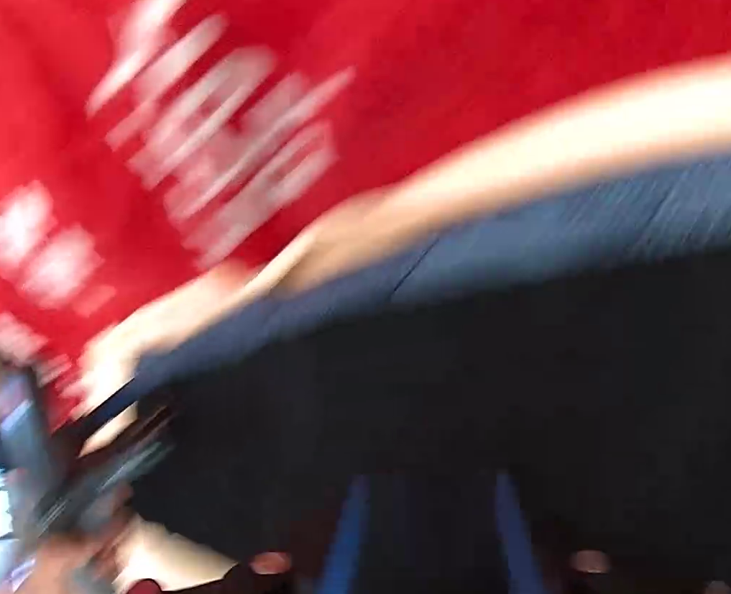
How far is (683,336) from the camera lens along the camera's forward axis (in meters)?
0.120

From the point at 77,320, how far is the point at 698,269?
0.629m

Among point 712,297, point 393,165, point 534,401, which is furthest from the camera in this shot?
point 393,165

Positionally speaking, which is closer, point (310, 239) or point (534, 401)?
point (534, 401)

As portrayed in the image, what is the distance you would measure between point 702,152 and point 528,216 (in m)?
0.074

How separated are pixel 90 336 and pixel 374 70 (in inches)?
22.02

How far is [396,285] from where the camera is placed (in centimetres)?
20.8

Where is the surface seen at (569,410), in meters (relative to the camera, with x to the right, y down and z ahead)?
(0.072, 0.039, 0.143)

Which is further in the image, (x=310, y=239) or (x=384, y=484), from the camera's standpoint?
(x=310, y=239)

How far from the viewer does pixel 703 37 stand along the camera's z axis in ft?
0.370

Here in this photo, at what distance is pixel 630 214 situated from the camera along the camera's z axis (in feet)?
0.455

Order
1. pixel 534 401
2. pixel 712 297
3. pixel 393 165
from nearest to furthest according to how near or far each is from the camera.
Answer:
pixel 712 297
pixel 534 401
pixel 393 165

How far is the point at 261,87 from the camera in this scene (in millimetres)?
189

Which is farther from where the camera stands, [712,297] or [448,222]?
[448,222]

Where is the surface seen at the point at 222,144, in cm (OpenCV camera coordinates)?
(-7.9, -8.5, 22.8)

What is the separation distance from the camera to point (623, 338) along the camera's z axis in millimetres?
135

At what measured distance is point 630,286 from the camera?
0.447 ft

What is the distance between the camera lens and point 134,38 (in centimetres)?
17.9

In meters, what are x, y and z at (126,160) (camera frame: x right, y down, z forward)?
(-0.165, -0.098, 0.268)

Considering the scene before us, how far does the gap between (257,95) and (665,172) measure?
6.95 inches

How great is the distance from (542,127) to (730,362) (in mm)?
117

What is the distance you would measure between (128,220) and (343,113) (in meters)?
0.220

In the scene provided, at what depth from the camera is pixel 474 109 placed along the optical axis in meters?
0.179
